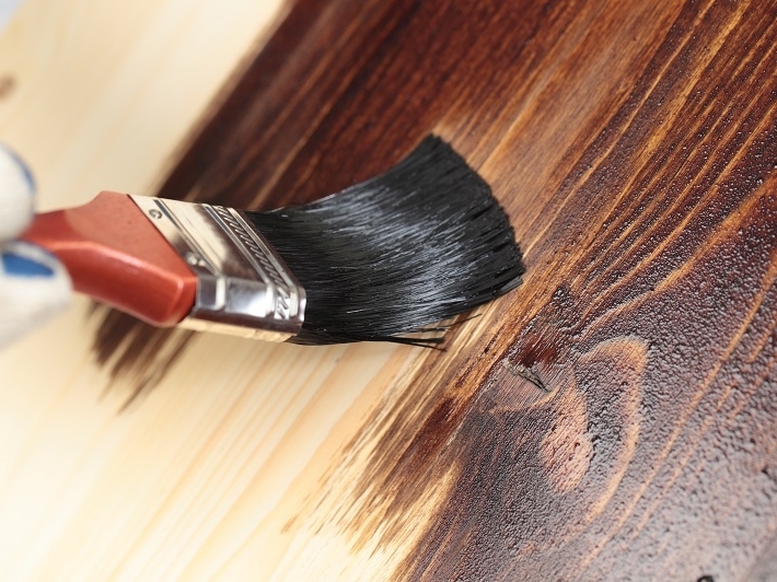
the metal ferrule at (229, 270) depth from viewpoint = 36.7 cm
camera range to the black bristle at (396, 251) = 39.1 cm
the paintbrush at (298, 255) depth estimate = 39.0 cm
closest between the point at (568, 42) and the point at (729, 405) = the point at (729, 405)
